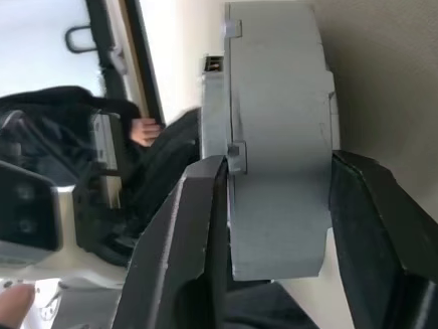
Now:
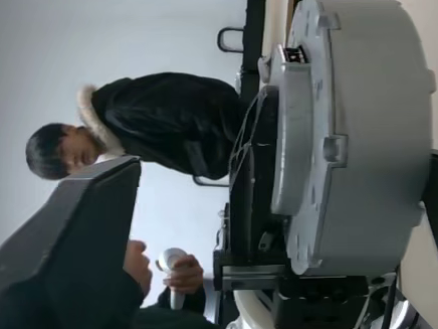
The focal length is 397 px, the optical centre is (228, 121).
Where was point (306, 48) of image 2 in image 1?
moved
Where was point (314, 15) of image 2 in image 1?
moved
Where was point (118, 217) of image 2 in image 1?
on the gripper
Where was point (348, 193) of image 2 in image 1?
moved
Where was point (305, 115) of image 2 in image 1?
moved
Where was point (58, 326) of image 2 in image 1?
on the gripper
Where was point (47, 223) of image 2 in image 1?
on the gripper
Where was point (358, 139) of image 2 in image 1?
moved
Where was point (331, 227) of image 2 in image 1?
moved
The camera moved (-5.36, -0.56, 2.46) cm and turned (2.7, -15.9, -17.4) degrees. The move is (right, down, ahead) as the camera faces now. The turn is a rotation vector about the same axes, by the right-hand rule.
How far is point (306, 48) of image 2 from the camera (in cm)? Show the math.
Same point in image 1: it moved, so can't triangulate
Estimated depth ≈ 10.7 cm
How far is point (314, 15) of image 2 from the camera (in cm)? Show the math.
Same point in image 1: it moved, so can't triangulate
Estimated depth ≈ 10.1 cm
